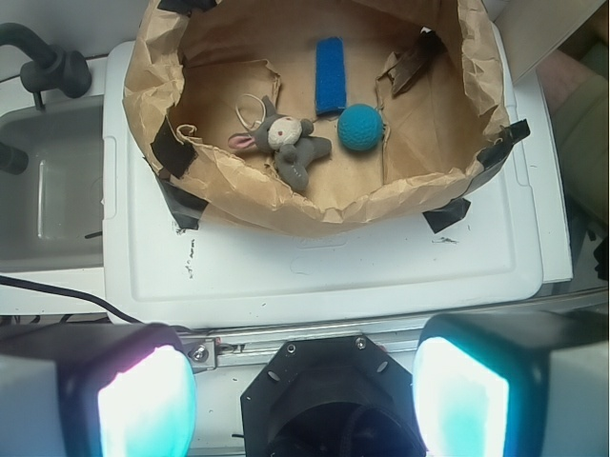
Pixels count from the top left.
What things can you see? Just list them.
Grey plush toy, blue ball, blue rectangular block, brown paper bin, black tape, sink, faucet
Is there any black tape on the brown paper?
Yes, there are pieces of black tape on it.
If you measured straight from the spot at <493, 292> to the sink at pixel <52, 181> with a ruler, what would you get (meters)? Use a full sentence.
The distance from the spot at <493, 292> to the sink at pixel <52, 181> is 0.505 metres.
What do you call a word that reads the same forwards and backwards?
A palindrome
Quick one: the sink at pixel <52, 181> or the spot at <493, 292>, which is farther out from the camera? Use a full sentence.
From the camera's viewpoint, the farther of the spot at <493, 292> and the sink at pixel <52, 181> is the sink at pixel <52, 181>.
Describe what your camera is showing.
A paper bin taped onto a white surface holds a few small items, including a grey stuffed animal, with a grey basin and tap off to the left and my gripper at the bottom.
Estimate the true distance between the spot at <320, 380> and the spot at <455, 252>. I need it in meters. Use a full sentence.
The estimated distance from the spot at <455, 252> to the spot at <320, 380> is 0.167 metres.
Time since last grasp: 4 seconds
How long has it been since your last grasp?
It has been 4 seconds since my last grasp.
